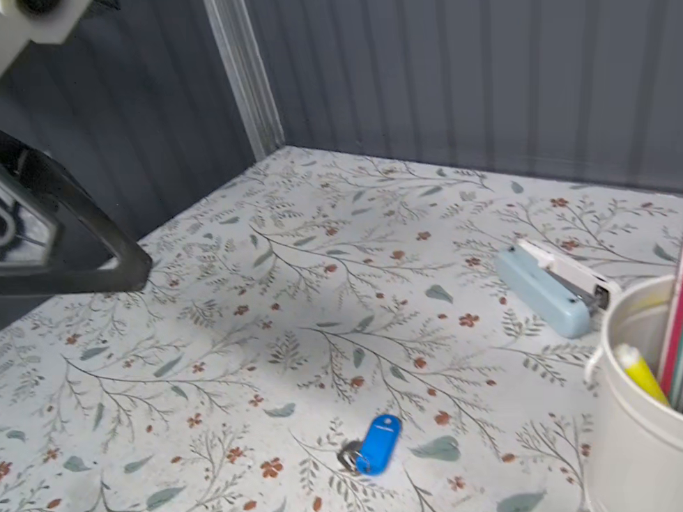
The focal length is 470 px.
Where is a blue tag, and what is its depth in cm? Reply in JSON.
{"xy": [380, 439], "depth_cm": 33.6}
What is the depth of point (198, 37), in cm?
75.6
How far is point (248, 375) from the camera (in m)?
0.426
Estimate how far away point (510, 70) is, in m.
0.541
